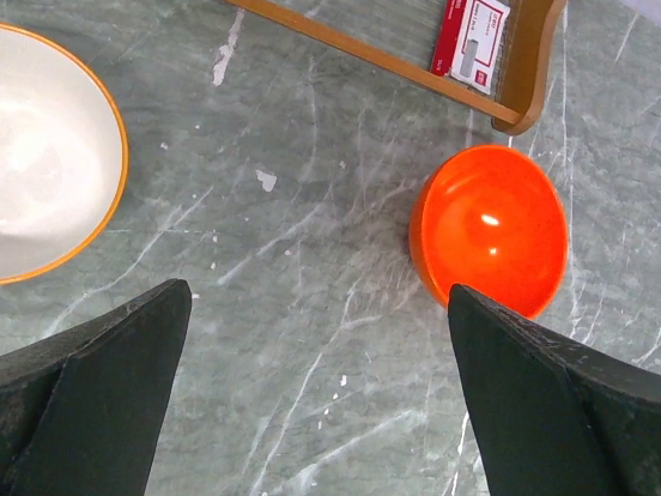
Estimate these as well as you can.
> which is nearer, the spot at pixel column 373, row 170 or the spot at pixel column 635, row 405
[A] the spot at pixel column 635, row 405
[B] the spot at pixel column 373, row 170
[A] the spot at pixel column 635, row 405
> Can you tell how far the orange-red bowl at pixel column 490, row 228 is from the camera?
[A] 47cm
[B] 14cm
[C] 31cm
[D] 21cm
[C] 31cm
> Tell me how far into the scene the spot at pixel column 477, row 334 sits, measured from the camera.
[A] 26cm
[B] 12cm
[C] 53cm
[B] 12cm
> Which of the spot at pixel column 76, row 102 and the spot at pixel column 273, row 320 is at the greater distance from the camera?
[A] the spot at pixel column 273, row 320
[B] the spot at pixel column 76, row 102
[A] the spot at pixel column 273, row 320
